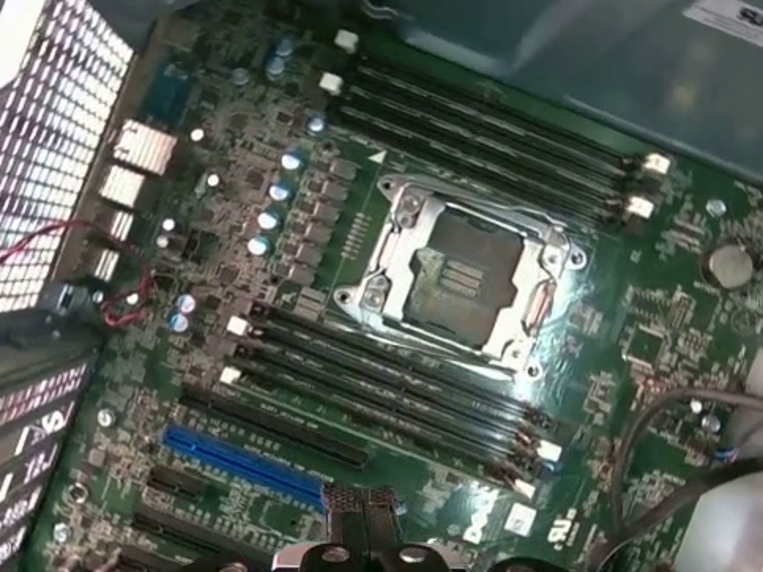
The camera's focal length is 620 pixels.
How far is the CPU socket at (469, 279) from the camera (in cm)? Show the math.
Actual span ≈ 8.5 cm
Edges: (377, 246), (550, 308)
Apparent span = sqrt((550 - 377)^2 + (308 - 246)^2) = 184 px
Distance = focal length * actual span / apparent span = 620 * 8.5 / 184 = 28.6 cm
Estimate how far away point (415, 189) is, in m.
0.287
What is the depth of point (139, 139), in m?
0.260
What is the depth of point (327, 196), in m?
0.288
